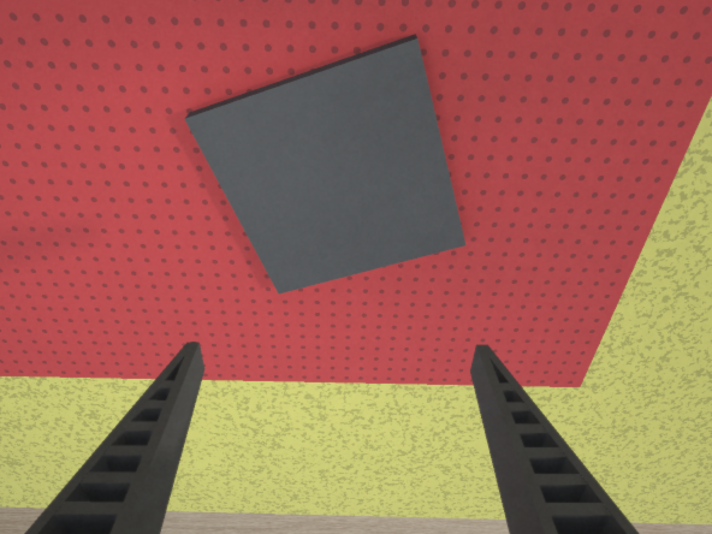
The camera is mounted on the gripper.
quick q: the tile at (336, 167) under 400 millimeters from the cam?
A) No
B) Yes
B) Yes

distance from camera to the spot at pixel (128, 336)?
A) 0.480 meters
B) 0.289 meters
B) 0.289 meters

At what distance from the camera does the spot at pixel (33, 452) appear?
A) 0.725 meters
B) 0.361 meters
B) 0.361 meters

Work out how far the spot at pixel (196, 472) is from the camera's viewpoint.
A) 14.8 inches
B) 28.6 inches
A) 14.8 inches

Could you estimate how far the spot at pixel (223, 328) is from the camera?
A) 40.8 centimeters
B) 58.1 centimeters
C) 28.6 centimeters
C) 28.6 centimeters

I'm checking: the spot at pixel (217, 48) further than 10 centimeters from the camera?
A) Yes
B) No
A) Yes

